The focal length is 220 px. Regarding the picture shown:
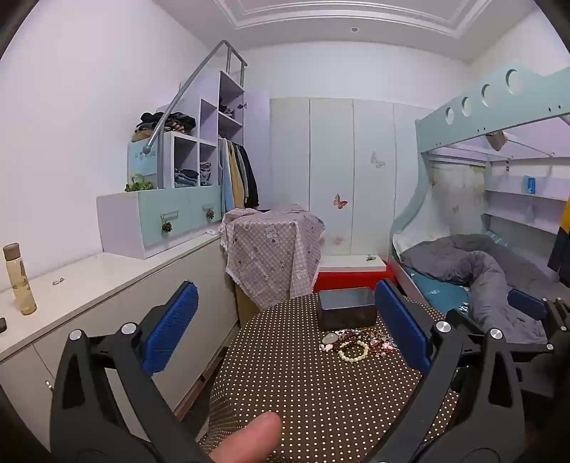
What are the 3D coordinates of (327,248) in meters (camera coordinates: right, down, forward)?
(0.379, 0.256, 1.972)

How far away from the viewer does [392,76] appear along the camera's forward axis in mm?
1613

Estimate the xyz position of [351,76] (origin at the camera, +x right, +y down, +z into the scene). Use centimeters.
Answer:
(61.7, -135.3, 168.7)

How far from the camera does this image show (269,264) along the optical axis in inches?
50.97

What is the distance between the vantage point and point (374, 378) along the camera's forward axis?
0.992ft

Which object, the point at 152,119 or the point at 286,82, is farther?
the point at 286,82

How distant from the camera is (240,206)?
154.7 centimetres

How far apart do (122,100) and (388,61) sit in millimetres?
2276

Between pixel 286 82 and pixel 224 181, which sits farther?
pixel 286 82

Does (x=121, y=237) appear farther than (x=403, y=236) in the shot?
No

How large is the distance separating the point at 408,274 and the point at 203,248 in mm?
1363

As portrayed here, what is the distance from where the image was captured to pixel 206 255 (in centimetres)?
109.5

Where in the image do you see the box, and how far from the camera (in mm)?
[347, 308], 460 mm

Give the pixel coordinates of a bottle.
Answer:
[20, 280]

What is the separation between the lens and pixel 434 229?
5.750ft

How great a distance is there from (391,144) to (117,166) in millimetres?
2079

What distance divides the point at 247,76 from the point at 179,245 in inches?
69.83

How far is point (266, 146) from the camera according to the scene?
6.022 feet

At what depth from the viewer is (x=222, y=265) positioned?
127.8 cm
